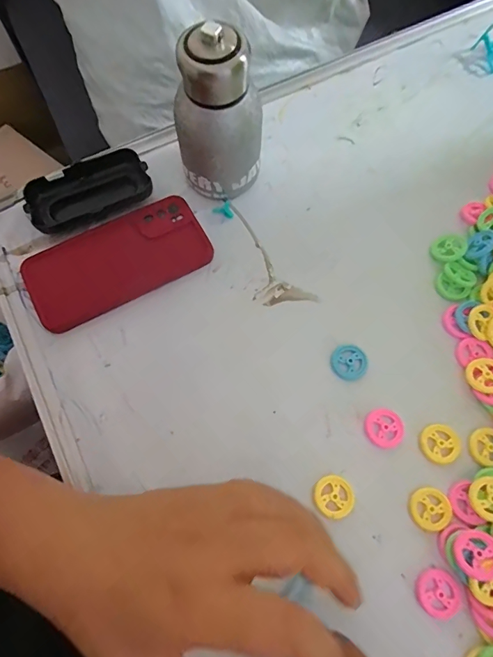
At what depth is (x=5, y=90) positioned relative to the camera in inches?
37.38

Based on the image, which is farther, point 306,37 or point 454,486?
point 306,37

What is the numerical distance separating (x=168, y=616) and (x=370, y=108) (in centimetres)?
47.4

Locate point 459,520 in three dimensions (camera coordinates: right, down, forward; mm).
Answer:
(158, 142, 301)

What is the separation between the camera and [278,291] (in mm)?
366

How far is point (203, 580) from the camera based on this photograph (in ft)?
0.59

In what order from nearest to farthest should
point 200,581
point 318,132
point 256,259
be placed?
point 200,581, point 256,259, point 318,132

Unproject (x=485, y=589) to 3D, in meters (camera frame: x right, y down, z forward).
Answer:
(0.160, 0.175, 0.273)

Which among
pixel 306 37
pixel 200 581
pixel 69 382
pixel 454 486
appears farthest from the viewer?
pixel 306 37

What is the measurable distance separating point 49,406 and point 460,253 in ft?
1.24

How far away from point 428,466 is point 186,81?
1.128ft

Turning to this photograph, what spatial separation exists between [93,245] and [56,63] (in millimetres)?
860

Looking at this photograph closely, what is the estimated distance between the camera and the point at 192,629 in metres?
0.17

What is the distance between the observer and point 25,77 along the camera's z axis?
95.1 cm

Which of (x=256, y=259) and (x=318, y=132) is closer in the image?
(x=256, y=259)

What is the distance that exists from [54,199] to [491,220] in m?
0.41

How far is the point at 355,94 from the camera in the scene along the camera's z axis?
1.447ft

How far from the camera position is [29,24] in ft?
2.85

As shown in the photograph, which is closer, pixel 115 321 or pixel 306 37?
pixel 115 321

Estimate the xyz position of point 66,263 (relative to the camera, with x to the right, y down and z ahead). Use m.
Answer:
(-0.161, -0.058, 0.365)

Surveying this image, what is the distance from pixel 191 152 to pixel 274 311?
0.514ft

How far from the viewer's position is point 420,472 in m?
0.31

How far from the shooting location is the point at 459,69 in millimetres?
459
